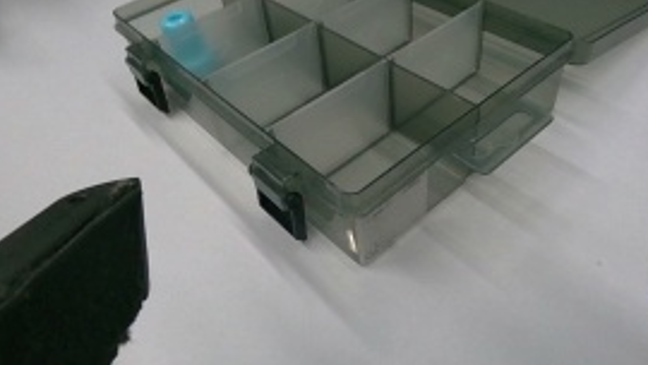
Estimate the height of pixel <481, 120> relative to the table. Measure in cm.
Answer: Relative to the table, the height of pixel <481, 120> is 3.7 cm.
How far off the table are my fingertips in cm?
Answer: The fingertips are 8.3 cm off the table.
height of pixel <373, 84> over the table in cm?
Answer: Measured up from the table, pixel <373, 84> is at 3.3 cm.
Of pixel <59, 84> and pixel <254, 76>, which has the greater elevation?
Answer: The one that's higher is pixel <254, 76>.
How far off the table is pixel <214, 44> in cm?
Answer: Pixel <214, 44> is 2.7 cm above the table.
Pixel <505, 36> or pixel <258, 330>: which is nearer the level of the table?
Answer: The one that's lower is pixel <258, 330>.
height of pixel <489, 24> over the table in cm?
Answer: Pixel <489, 24> is 3.0 cm above the table.
